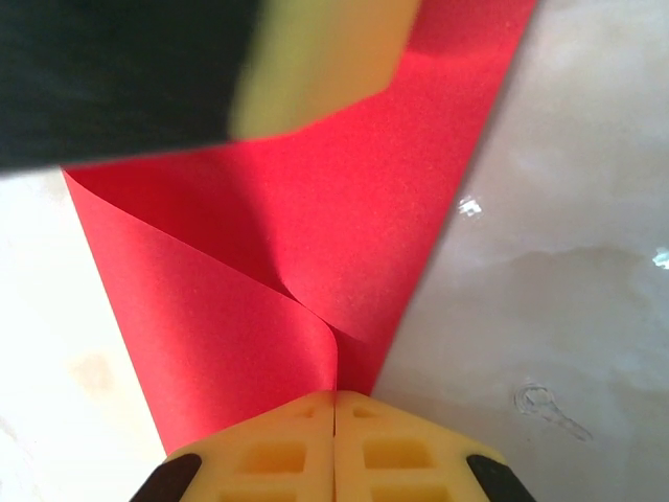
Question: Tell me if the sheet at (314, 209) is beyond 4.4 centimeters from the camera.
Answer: Yes.

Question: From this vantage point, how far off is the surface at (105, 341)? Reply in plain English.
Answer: The distance between the lens and the surface at (105, 341) is 12.7 centimeters.

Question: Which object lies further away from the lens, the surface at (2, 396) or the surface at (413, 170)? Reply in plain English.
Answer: Of the surface at (2, 396) and the surface at (413, 170), the one sitting further away is the surface at (2, 396).

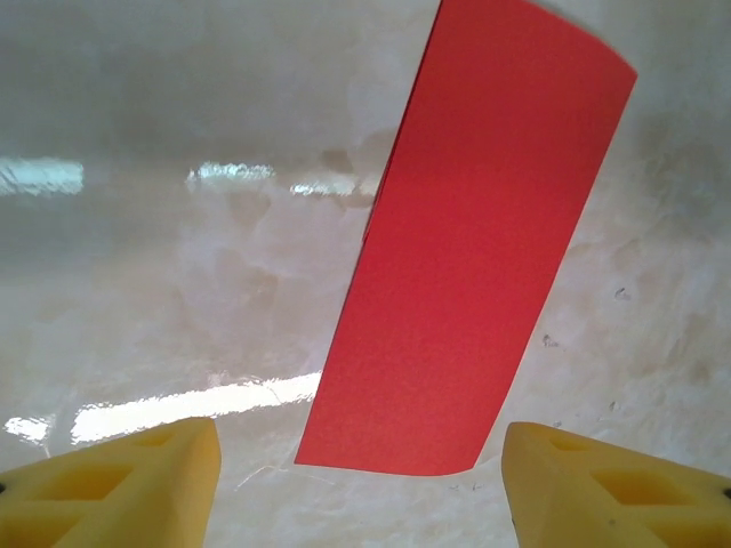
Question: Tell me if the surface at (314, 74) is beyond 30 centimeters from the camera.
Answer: No.

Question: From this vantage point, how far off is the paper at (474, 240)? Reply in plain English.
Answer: The distance between the lens and the paper at (474, 240) is 18.6 centimeters.

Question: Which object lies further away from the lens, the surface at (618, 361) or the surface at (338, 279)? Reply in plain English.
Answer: Of the surface at (618, 361) and the surface at (338, 279), the one sitting further away is the surface at (618, 361).

